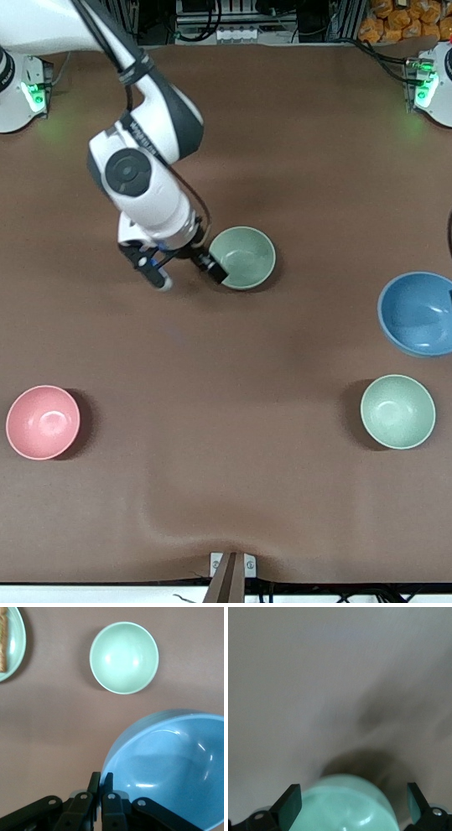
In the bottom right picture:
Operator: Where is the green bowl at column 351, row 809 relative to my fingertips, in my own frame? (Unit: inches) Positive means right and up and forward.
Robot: [-0.3, -2.7, 2.7]
